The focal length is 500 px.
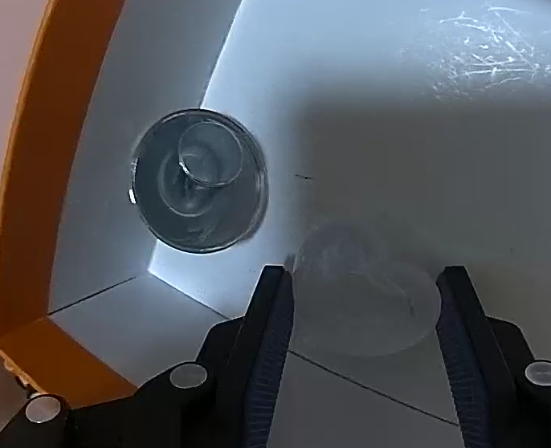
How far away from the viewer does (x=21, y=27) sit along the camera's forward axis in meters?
0.15

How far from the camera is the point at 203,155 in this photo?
0.12m

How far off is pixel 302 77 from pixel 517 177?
58 mm

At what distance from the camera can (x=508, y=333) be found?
3.34 inches

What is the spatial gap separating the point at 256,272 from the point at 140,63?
0.06 meters

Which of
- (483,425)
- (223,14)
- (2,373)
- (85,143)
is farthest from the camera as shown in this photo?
(2,373)

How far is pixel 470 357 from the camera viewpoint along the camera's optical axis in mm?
82

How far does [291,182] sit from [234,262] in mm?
27

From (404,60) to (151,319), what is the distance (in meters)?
0.09

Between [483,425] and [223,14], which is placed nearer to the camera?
[483,425]

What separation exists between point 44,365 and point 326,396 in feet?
0.24

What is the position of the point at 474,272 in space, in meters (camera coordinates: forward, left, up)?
(0.112, -0.047, -0.013)

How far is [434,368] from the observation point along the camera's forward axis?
0.12 metres

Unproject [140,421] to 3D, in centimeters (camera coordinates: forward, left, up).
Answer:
(7.0, 2.1, -3.0)

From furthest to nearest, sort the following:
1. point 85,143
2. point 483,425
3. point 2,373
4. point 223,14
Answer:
1. point 2,373
2. point 223,14
3. point 85,143
4. point 483,425

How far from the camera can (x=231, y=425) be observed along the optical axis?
0.07 metres

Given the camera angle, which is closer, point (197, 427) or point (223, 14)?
point (197, 427)

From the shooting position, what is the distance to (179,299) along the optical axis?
13.8cm

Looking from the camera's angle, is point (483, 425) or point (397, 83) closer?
point (483, 425)

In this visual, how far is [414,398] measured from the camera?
127 mm

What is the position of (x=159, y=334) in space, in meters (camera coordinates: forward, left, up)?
(0.124, 0.031, -0.029)

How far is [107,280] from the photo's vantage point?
129 mm

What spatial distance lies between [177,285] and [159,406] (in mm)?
69
